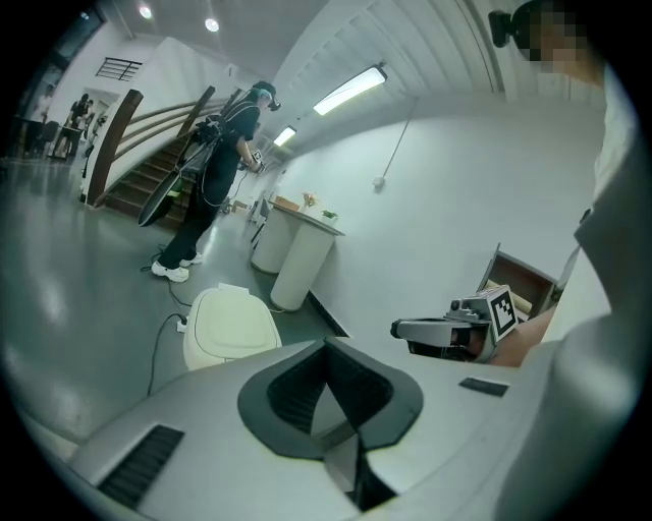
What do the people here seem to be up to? Possibly recording data with hand-held grippers
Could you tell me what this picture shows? A fisheye view of an indoor space with a gripper in the foreground, a pale lidded container on a grey floor, a person in dark clothes wearing gear near a staircase, and another person at the right edge holding a device with a black-and-white square marker.
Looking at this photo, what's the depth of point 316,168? ~2.46 m
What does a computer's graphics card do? It processes and produces the images shown on the screen.
